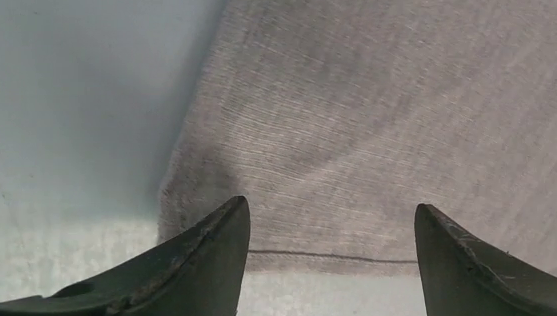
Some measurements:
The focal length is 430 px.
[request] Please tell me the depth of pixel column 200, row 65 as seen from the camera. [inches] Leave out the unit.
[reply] 5.2
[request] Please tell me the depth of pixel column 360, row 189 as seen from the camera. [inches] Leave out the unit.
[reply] 7.3
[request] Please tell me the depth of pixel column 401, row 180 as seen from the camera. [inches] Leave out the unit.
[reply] 7.7
